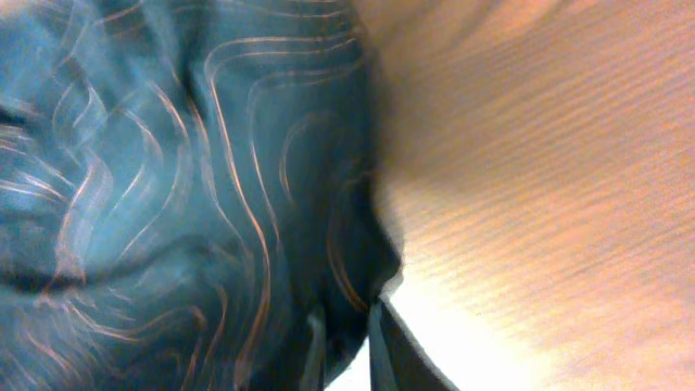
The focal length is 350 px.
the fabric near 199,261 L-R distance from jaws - left: 0.067 metres
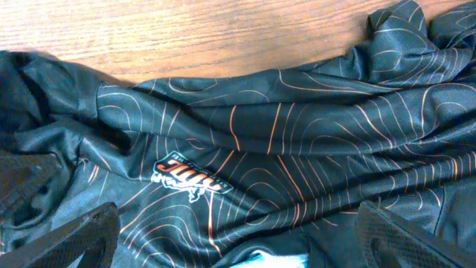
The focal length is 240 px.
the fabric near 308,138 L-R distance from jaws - right: 0.070 metres
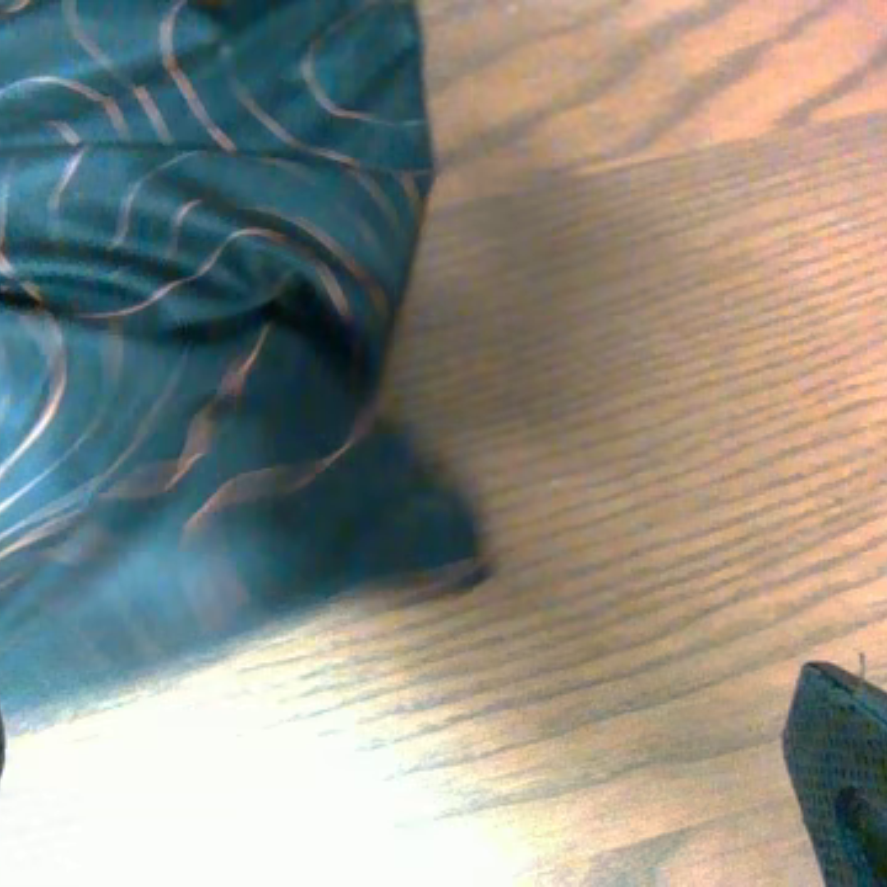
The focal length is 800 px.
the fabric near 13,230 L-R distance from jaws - left: 0.108 metres
